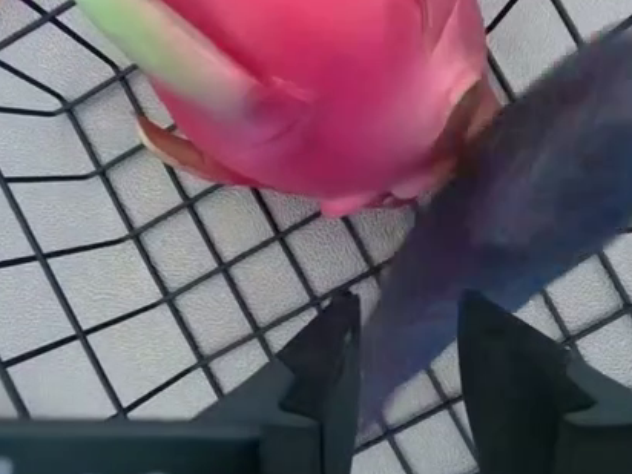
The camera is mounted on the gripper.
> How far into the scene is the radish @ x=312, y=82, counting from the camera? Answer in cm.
10.0 centimeters
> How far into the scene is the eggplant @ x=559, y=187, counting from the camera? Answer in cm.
11.3 centimeters
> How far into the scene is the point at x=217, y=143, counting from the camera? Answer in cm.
11.4 centimeters
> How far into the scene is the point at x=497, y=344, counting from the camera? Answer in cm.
7.7 centimeters
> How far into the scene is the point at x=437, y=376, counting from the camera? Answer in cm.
18.2 centimeters
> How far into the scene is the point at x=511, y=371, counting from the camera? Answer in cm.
7.2 centimeters
